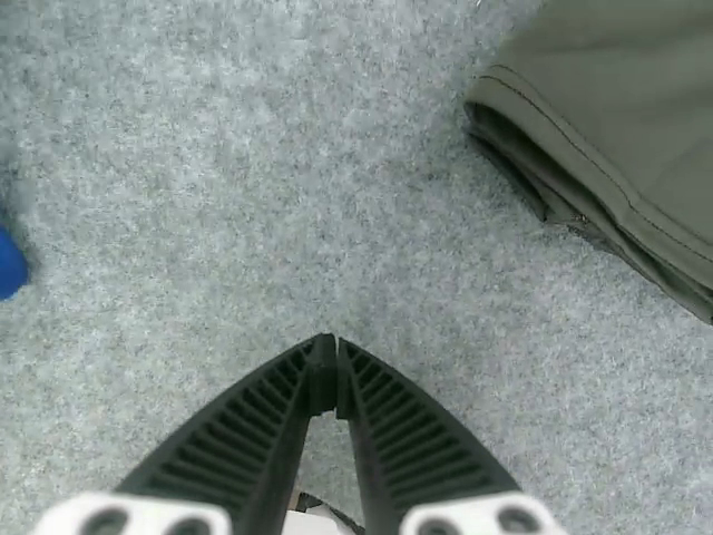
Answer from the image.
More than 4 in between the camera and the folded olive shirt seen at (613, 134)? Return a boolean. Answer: true
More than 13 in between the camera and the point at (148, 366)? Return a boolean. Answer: false
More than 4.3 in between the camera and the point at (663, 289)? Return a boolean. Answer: true
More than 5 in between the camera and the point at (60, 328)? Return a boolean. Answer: true
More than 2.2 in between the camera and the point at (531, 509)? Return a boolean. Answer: true
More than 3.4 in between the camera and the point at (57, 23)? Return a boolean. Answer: true
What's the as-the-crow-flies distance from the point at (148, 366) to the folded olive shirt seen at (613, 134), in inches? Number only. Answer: 8.9
